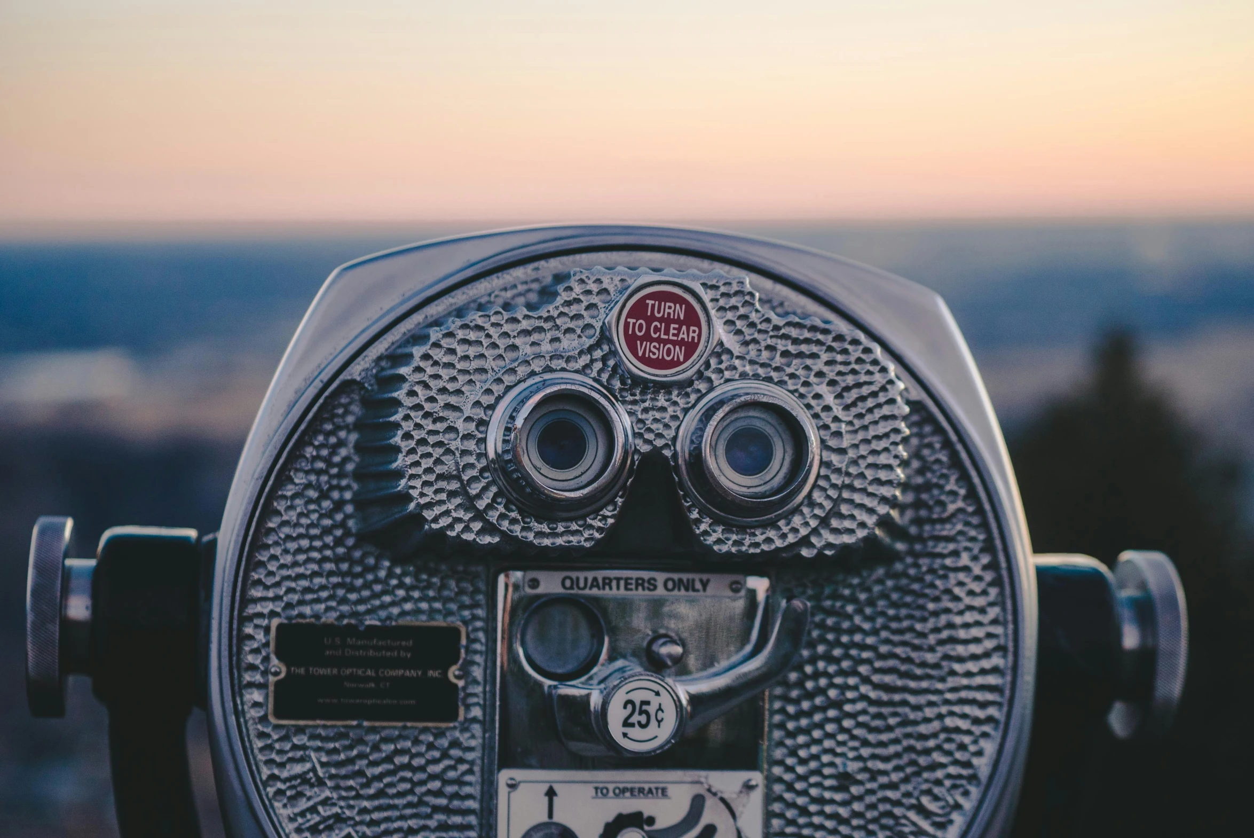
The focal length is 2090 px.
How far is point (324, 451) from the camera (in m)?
0.741
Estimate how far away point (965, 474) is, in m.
0.761
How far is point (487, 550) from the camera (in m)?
0.724
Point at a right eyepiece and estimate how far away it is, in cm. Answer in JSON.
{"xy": [748, 453], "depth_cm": 73.6}
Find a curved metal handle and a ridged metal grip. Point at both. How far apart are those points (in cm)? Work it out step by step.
Curved metal handle: at (680, 692), depth ≈ 72.4 cm
Ridged metal grip: at (47, 616), depth ≈ 75.3 cm
Offset across the image ≈ 22.8 cm
Depth offset = 75.3 − 72.4 = 2.9 cm
Total distance = √(offset across the image² + depth offset²) = √(22.8² + 2.9²) = 23.0 cm
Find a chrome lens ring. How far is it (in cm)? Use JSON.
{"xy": [559, 445], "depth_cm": 72.4}
